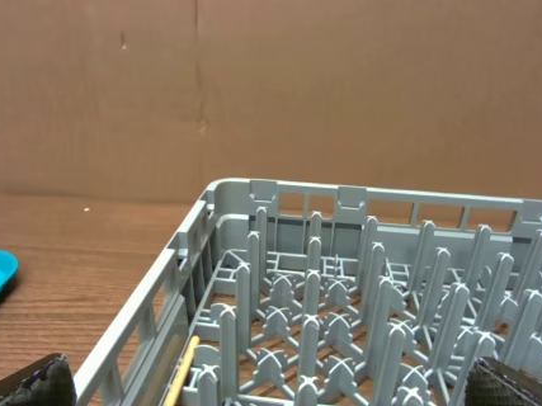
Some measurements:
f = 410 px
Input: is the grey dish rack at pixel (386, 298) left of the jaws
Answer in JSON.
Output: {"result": false}
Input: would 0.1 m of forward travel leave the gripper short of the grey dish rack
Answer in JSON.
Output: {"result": true}
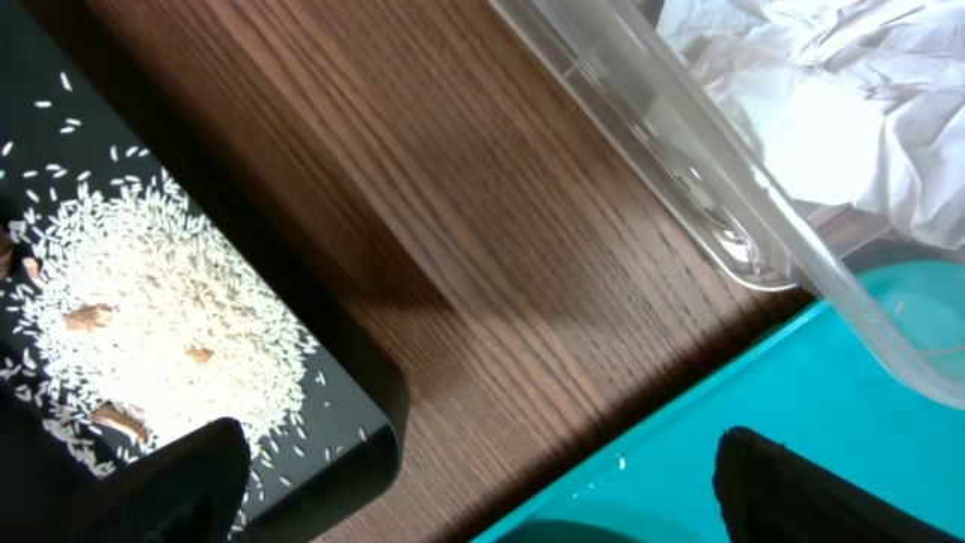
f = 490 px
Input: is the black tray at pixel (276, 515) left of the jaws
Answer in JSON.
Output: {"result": true}
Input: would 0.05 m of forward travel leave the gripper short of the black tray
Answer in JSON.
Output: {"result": true}
